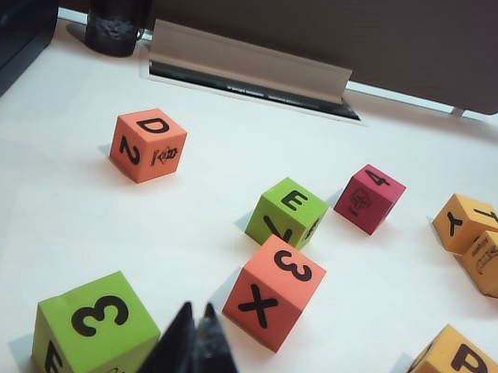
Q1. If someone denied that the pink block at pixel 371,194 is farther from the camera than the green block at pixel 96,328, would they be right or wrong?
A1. Wrong

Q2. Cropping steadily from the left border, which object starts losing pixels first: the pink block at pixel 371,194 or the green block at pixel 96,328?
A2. The green block

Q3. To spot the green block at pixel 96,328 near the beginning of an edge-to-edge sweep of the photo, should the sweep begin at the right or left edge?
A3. Left

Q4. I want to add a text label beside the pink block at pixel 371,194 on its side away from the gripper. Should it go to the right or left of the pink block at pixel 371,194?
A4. Right

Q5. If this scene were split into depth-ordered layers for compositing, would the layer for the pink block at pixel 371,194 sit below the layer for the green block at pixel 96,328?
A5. Yes

